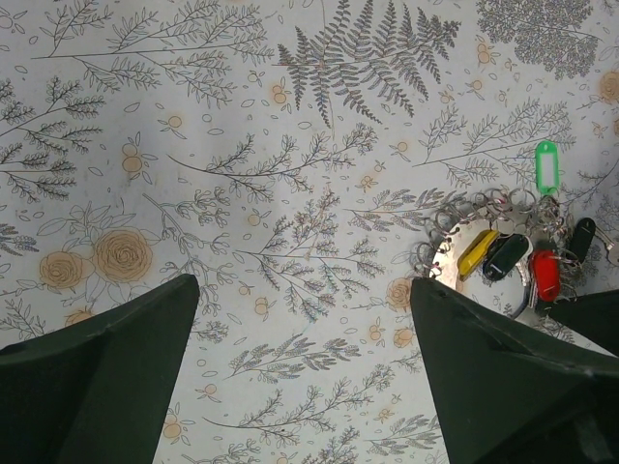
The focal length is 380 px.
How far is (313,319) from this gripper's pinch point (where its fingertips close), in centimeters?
16.2

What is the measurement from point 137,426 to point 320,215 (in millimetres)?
217

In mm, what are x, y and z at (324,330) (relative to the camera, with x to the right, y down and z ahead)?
(10, 76, 307)

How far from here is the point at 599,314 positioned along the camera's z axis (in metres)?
0.314

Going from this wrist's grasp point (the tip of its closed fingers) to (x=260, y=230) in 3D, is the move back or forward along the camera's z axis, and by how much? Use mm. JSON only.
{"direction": "forward", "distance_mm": 138}

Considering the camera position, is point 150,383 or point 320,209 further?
point 320,209

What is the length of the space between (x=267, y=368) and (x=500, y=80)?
1.030 feet

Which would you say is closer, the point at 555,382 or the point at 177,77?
the point at 555,382

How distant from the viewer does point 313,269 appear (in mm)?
300

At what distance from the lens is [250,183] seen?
28.2 centimetres

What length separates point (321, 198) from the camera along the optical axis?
296 millimetres

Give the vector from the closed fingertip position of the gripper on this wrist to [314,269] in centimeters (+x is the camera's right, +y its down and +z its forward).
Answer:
(0.6, 0.7, 15.1)

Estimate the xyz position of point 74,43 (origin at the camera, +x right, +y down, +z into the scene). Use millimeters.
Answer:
(-158, -129, 247)

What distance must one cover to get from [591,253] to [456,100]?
0.208 metres

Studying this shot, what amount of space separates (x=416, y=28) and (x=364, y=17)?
0.045m

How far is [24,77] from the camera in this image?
9.54 inches

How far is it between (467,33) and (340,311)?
25.6 centimetres

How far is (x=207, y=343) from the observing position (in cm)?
28.6

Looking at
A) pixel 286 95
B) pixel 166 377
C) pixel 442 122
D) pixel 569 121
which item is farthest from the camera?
pixel 569 121

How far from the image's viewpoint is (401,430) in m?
0.334

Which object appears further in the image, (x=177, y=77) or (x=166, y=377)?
(x=177, y=77)

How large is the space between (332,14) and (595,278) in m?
0.350

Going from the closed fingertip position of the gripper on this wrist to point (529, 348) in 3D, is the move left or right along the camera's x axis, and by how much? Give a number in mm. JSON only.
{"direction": "right", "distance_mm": 49}

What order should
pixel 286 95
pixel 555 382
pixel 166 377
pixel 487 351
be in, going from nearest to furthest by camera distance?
1. pixel 555 382
2. pixel 487 351
3. pixel 166 377
4. pixel 286 95

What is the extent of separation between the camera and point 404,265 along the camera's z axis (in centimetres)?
31.8

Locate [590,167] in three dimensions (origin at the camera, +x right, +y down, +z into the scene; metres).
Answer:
(0.266, -0.066, 0.355)

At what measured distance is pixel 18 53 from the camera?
0.240m
